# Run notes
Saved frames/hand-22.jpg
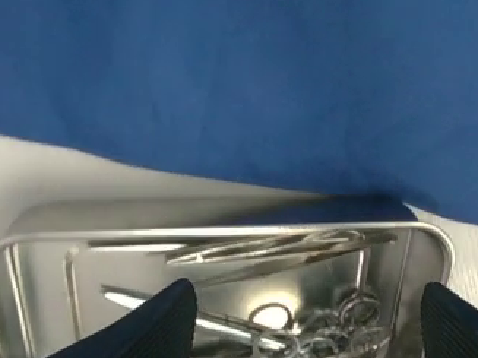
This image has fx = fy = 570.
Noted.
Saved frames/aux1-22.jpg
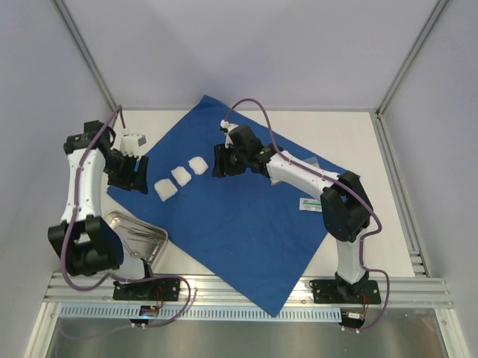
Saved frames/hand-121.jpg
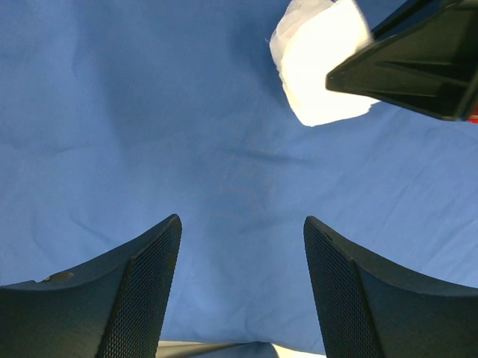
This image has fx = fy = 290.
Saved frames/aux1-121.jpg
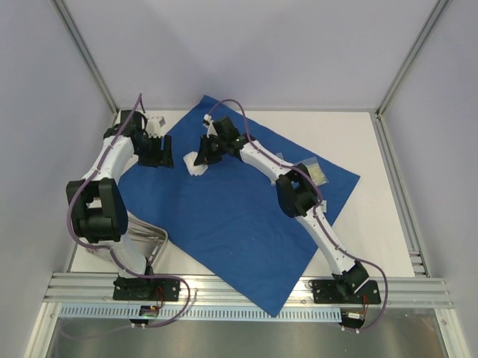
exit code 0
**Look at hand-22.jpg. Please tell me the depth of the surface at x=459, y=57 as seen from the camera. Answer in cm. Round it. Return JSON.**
{"estimate_cm": 29}

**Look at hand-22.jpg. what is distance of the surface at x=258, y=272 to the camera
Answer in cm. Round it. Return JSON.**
{"estimate_cm": 34}

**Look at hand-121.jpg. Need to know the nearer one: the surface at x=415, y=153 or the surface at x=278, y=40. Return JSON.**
{"estimate": "surface at x=278, y=40"}

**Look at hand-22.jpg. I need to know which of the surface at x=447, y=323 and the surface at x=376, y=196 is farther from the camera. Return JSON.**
{"estimate": "surface at x=376, y=196"}

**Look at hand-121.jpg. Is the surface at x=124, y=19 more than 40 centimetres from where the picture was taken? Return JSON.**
{"estimate": false}

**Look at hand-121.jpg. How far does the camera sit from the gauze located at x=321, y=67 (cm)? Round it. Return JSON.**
{"estimate_cm": 19}

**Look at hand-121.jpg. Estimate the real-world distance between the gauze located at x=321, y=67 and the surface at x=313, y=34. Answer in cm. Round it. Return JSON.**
{"estimate_cm": 2}

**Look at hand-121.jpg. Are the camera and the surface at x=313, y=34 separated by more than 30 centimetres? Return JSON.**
{"estimate": false}

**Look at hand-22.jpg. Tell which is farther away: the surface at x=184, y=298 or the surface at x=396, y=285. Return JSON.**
{"estimate": "surface at x=396, y=285"}

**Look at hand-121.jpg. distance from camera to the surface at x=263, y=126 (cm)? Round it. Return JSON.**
{"estimate_cm": 24}

